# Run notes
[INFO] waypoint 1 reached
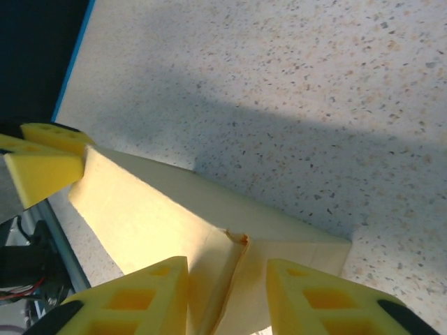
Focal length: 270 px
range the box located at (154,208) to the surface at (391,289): 0.127 meters
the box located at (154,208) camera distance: 0.116 meters
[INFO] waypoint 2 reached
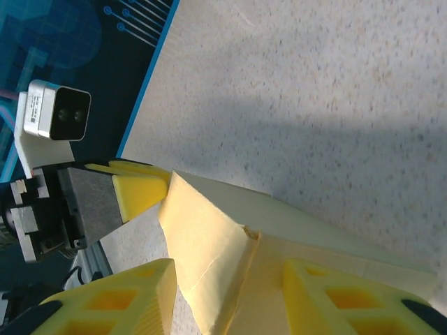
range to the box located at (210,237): 0.118 meters
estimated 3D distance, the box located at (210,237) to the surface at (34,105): 0.175 meters
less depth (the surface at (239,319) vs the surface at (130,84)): The surface at (239,319)
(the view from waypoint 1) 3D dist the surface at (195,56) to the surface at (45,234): 0.415 meters
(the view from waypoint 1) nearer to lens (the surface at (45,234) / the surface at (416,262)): The surface at (416,262)
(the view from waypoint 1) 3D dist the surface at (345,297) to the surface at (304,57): 0.180 meters
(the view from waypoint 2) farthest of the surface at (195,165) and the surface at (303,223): The surface at (195,165)
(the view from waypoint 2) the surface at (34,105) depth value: 0.200 meters
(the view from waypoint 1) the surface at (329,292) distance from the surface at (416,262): 0.094 meters
